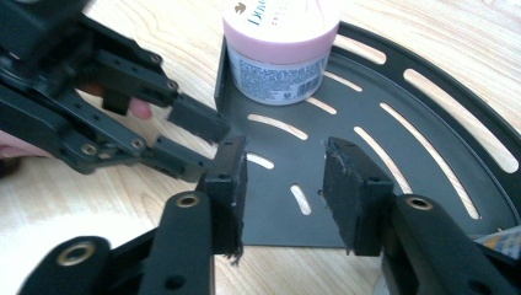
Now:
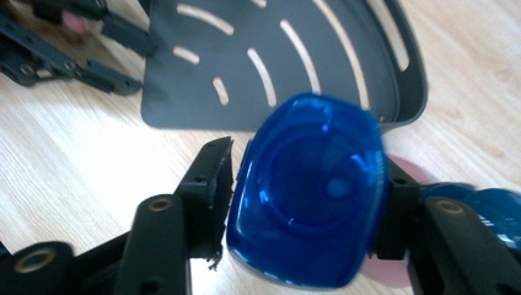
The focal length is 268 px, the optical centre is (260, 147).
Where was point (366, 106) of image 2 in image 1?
[475, 215]
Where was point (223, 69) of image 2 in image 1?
[301, 175]
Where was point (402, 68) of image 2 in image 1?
[507, 169]
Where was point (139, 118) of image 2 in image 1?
hidden
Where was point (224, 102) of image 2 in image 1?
[306, 213]
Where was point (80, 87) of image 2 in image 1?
[141, 194]
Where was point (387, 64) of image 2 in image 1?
[482, 167]
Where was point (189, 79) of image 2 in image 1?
[264, 186]
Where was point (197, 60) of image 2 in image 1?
[271, 166]
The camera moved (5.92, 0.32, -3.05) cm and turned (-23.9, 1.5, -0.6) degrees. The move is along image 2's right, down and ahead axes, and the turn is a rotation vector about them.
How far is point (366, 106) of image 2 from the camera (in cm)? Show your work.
Match in image 1: (475, 215)
Lens distortion: small
With the camera's turn undone = (475, 215) rotated by (23.9, -1.5, 0.6) degrees = (460, 103)
Disparity in x = 460 − 366 = 94 px
Pixels from centre = 460 − 260 = 200 px
Depth = (focal length × move right − pixels from centre × move ahead) ÷ disparity = (268 × 5.92 − 200 × (-3.05)) ÷ 94 = (1586.56 − (-610)) ÷ 94 = 2196.56 ÷ 94 = 23.4 cm
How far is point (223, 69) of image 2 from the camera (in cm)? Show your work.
Match in image 1: (301, 175)
Lens distortion: small
With the camera's turn undone = (301, 175) rotated by (23.9, -1.5, 0.6) degrees = (296, 61)
Disparity in x = 296 − 223 = 73 px
Pixels from centre = 296 − 260 = 36 px
Depth = (focal length × move right − pixels from centre × move ahead) ÷ disparity = (268 × 5.92 − 36 × (-3.05)) ÷ 73 = (1586.56 − (-109.8)) ÷ 73 = 1696.36 ÷ 73 = 23.2 cm
